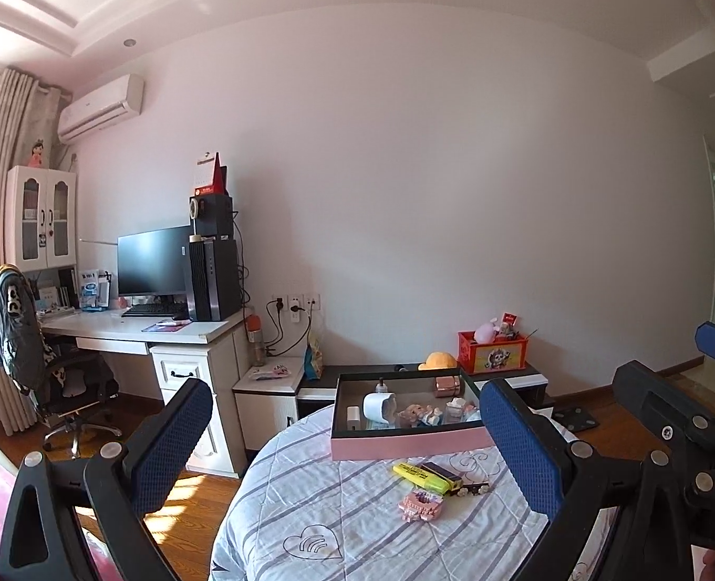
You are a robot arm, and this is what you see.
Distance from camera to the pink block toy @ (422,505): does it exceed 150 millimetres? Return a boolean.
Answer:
true
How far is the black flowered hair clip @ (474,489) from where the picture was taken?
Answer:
about 36.4 centimetres
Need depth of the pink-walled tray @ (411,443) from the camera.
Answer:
about 46.2 centimetres
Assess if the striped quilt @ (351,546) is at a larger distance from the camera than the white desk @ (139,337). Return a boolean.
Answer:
false
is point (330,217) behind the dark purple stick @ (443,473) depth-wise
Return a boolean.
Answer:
true
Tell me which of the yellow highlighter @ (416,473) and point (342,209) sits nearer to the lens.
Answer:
the yellow highlighter @ (416,473)
